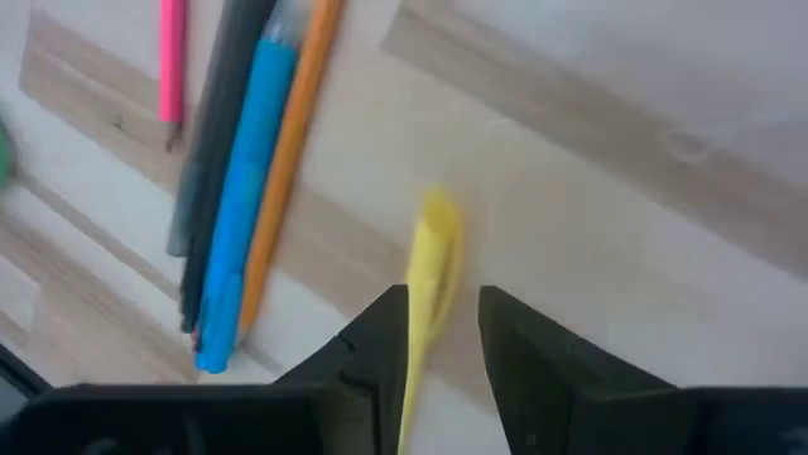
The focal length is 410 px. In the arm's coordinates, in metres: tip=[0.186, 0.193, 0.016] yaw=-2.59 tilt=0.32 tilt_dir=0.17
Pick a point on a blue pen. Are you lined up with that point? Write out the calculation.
Blue pen: pixel (244, 201)
Going straight down, the gripper lands at: (465, 264)
Gap right in the image ≈ -0.079 m
Gap up in the image ≈ 0.018 m
Image right, in the arm's axes = (cos(yaw), sin(yaw)) = (cos(-2.59), sin(-2.59)) = (-0.852, -0.524)
Image up, in the arm's axes = (-sin(yaw), cos(yaw)) = (0.524, -0.852)
Move = gap right × image right + gap up × image up = -0.079 × (-0.852, -0.524) + 0.018 × (0.524, -0.852) = (0.077, 0.026) m
New position = tip + move = (0.186, 0.193) + (0.077, 0.026) = (0.263, 0.219) m
Distance to move = √(0.077² + 0.026²) = 0.081 m
Lined up (within 0.02 m)? 0.081 ≥ 0.02, so no
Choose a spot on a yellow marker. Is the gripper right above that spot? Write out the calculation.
Yellow marker: pixel (431, 273)
Going straight down, the gripper lands at: (465, 264)
Gap right in the image ≈ -0.011 m
Gap up in the image ≈ -0.003 m
Image right, in the arm's axes = (cos(yaw), sin(yaw)) = (cos(-2.59), sin(-2.59)) = (-0.852, -0.524)
Image up, in the arm's axes = (-sin(yaw), cos(yaw)) = (0.524, -0.852)
Move = gap right × image right + gap up × image up = -0.011 × (-0.852, -0.524) + (-0.003) × (0.524, -0.852) = (0.008, 0.008) m
New position = tip + move = (0.186, 0.193) + (0.008, 0.008) = (0.194, 0.201) m
Distance to move = √(0.008² + 0.008²) = 0.011 m
Lined up (within 0.02 m)? 0.011 < 0.02, so yes
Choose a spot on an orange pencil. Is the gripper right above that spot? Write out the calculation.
Orange pencil: pixel (293, 144)
Going straight down, the gripper lands at: (465, 264)
Gap right in the image ≈ -0.062 m
Gap up in the image ≈ 0.038 m
Image right, in the arm's axes = (cos(yaw), sin(yaw)) = (cos(-2.59), sin(-2.59)) = (-0.852, -0.524)
Image up, in the arm's axes = (-sin(yaw), cos(yaw)) = (0.524, -0.852)
Move = gap right × image right + gap up × image up = -0.062 × (-0.852, -0.524) + 0.038 × (0.524, -0.852) = (0.073, 0.000) m
New position = tip + move = (0.186, 0.193) + (0.073, 0.000) = (0.259, 0.193) m
Distance to move = √(0.073² + 0.000²) = 0.073 m
Lined up (within 0.02 m)? 0.073 ≥ 0.02, so no
